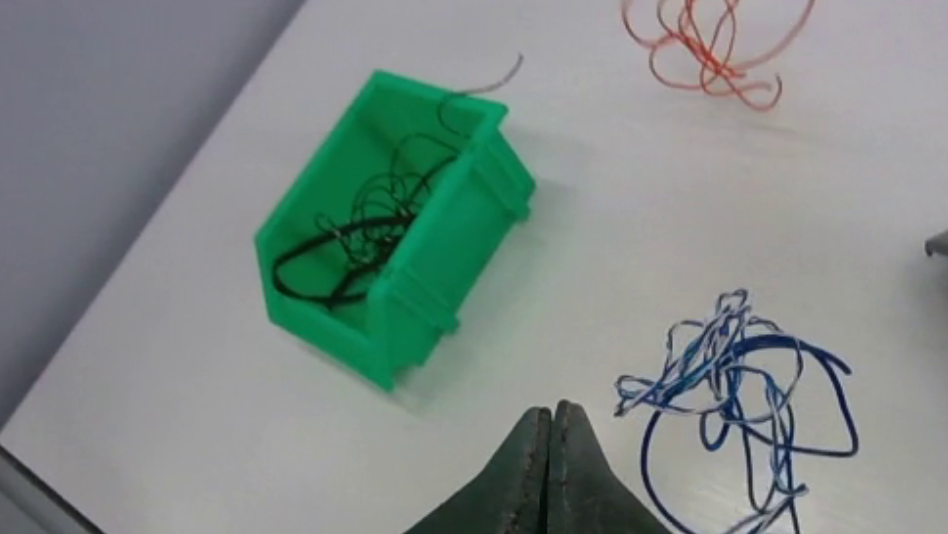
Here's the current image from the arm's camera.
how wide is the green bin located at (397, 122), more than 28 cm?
no
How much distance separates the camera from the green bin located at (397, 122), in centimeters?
52.4 cm
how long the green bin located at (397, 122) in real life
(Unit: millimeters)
184 mm
